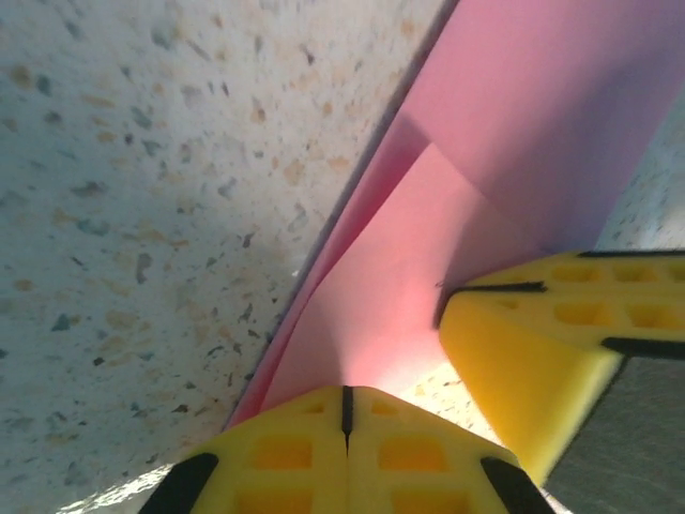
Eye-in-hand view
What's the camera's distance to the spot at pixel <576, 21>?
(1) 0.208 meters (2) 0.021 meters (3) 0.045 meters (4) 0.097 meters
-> (4) 0.097 meters
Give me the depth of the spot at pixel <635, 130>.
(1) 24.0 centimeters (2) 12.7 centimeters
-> (2) 12.7 centimeters
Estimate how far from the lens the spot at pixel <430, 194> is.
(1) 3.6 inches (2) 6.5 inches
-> (1) 3.6 inches
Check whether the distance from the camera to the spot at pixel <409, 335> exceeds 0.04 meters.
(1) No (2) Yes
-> (2) Yes
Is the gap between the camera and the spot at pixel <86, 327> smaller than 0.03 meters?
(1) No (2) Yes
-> (1) No
